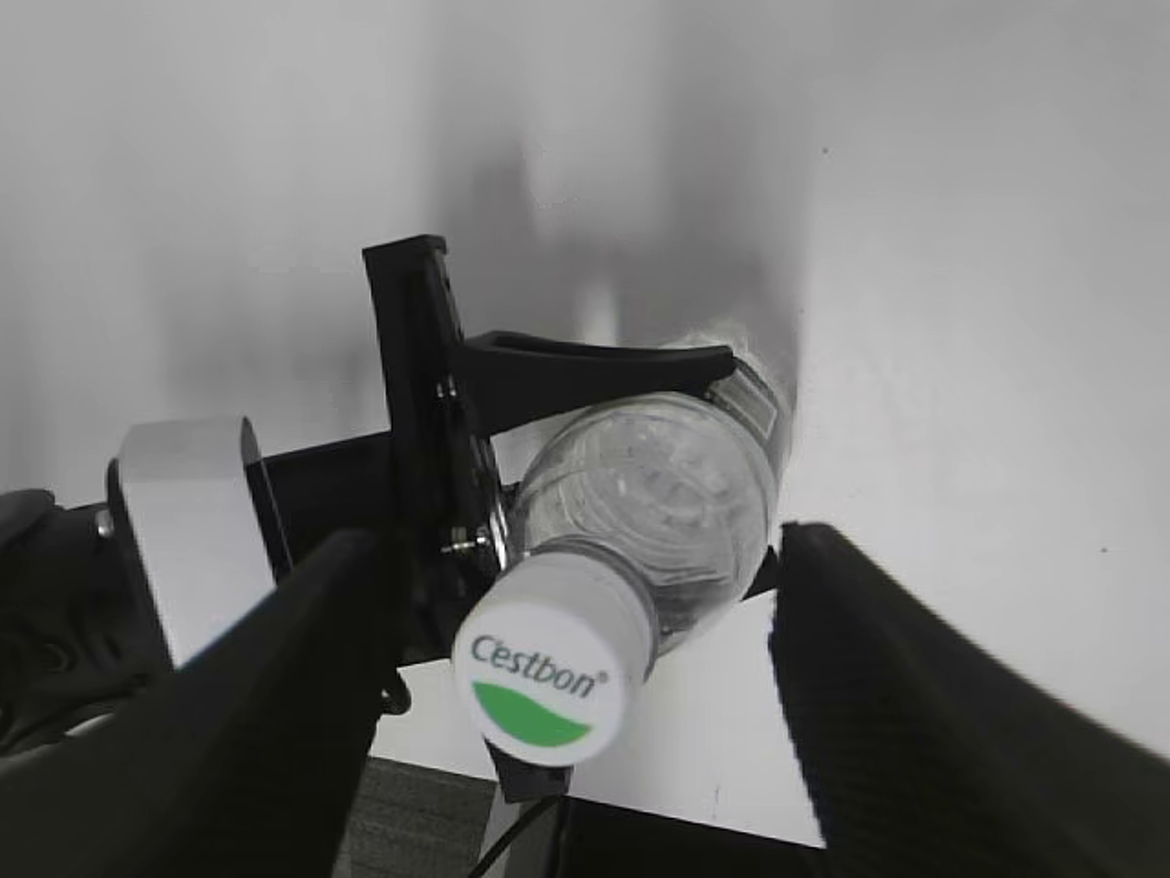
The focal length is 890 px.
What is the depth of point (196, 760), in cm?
7.0
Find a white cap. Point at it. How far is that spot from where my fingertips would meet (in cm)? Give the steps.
Where the fingertips would meet: at (580, 594), depth ≈ 12.1 cm
White cap: at (554, 650), depth ≈ 15.3 cm
Forward = object depth - fingertip depth = 15.3 - 12.1 = 3.2 cm
Right of the fingertips ≈ -0.5 cm
Down from the fingertips ≈ 1.6 cm
Total distance = √(forward² + right² + down²) = √(3.2² + (-0.5)² + 1.6²) = 3.6 cm
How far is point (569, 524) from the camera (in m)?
0.200
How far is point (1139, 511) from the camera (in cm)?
28.4
